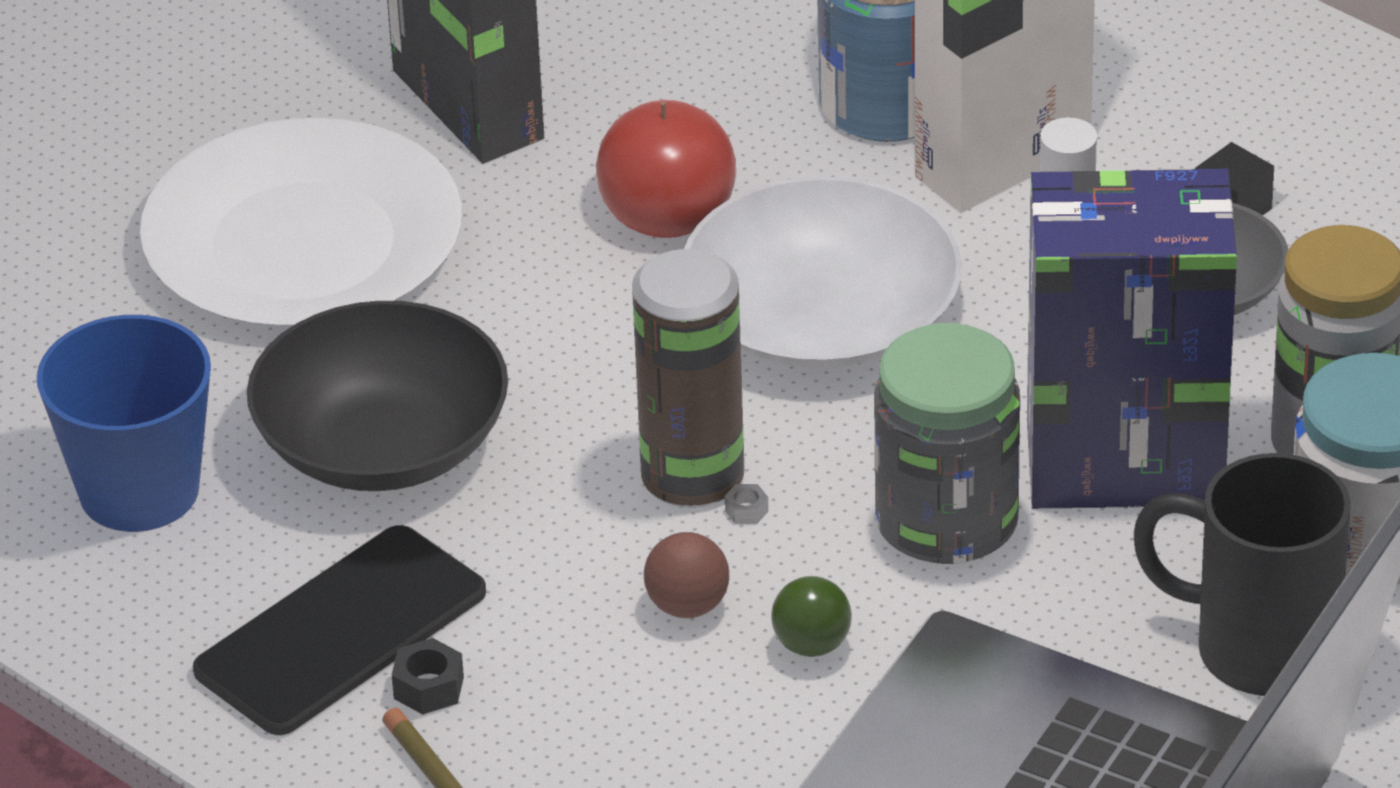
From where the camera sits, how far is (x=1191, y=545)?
2.76m

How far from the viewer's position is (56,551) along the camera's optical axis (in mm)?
2780

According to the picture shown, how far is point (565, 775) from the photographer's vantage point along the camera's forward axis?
265.3 cm

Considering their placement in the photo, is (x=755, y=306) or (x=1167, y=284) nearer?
(x=1167, y=284)

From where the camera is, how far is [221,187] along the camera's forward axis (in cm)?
297.8

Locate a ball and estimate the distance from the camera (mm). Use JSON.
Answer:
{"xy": [686, 575], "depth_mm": 2702}

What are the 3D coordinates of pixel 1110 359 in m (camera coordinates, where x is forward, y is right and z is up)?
(2.715, 0.203, 0.017)

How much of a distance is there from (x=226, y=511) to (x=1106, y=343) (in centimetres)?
45.9

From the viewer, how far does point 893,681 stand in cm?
267.7

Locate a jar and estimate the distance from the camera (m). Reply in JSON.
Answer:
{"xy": [947, 444], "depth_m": 2.693}

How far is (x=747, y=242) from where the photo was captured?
2924 millimetres

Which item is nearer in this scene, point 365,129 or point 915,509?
point 915,509

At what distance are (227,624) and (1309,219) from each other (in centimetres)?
63.5

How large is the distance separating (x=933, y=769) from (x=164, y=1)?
0.76 meters

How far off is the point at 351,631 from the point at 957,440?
1.032 ft

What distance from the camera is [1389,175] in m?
2.97

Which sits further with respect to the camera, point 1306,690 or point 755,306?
point 755,306

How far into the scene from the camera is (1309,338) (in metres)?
2.73

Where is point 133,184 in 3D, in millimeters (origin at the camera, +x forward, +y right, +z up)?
(2997, -309, 114)
